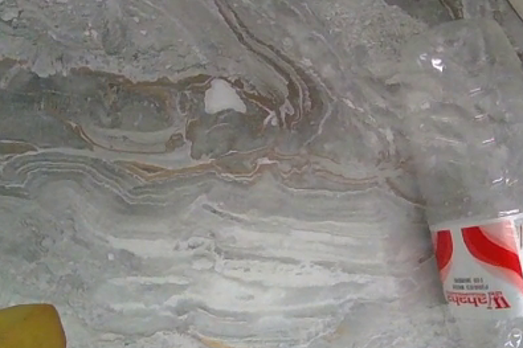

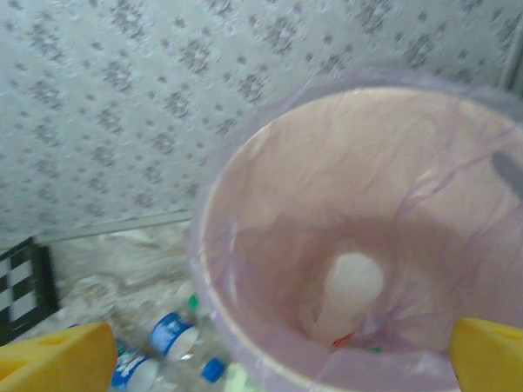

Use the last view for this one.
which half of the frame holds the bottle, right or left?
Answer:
right
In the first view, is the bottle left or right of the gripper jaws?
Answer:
right
